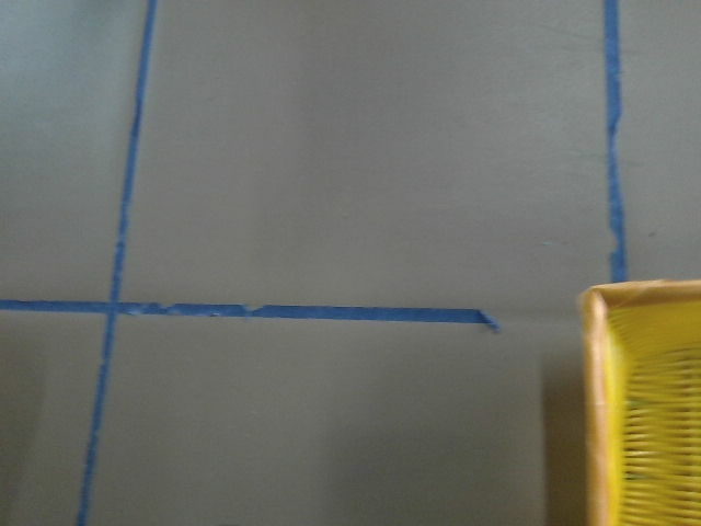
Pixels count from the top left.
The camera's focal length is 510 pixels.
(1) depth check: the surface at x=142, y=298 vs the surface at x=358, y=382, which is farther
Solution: surface at x=142, y=298
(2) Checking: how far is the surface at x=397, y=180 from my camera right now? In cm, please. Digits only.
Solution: 39.5
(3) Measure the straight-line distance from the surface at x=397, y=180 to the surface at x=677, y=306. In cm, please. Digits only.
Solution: 20.6
